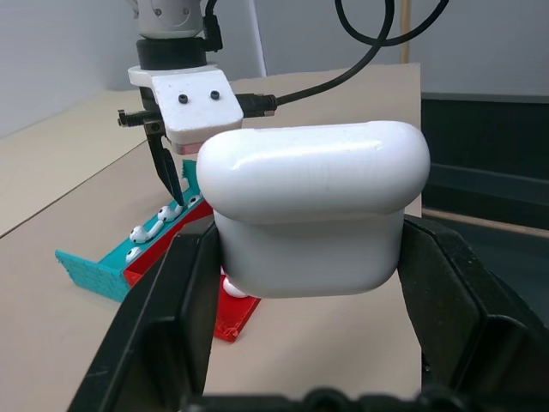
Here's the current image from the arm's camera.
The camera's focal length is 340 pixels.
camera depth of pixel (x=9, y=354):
199 mm
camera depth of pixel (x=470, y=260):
70 mm
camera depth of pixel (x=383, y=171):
70 mm
